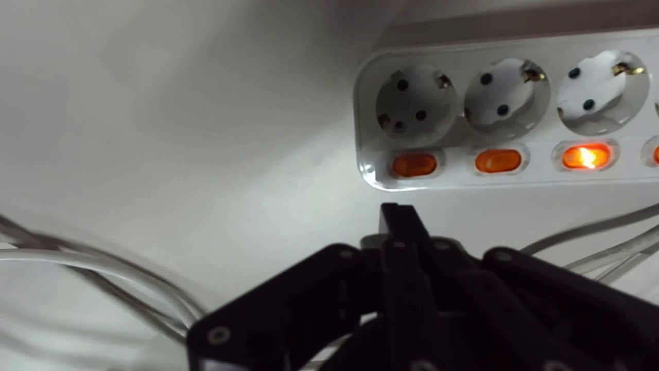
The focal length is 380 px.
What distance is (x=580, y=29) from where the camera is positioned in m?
0.20

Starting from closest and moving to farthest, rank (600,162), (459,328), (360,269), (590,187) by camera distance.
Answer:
1. (459,328)
2. (360,269)
3. (600,162)
4. (590,187)

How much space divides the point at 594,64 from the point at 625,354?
0.15 meters

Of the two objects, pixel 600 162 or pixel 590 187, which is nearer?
pixel 600 162

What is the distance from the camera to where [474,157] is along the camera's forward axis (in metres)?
0.19

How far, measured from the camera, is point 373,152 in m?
0.20

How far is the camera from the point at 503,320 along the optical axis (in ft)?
0.28

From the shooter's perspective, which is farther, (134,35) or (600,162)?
(134,35)

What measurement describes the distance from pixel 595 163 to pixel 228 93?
0.657 ft

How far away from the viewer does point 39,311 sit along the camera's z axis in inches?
11.45

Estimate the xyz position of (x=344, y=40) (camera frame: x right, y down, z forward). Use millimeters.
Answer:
(7, -82, 210)

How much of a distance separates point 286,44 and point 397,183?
0.10 m

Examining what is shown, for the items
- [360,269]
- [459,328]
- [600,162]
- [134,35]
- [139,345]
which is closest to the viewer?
[459,328]

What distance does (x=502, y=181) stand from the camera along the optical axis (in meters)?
0.20

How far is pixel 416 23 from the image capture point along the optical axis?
0.674 ft

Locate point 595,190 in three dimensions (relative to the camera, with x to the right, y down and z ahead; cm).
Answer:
(16.9, 0.2, 24.2)

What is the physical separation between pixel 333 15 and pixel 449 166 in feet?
0.34

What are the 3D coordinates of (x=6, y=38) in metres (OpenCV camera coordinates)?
(-0.184, -0.084, 0.214)

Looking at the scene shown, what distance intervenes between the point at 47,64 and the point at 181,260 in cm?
14.5

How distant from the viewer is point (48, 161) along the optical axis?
242mm

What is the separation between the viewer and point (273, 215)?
0.836 feet

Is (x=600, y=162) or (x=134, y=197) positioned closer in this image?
(x=600, y=162)

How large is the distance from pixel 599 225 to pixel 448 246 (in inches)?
7.29
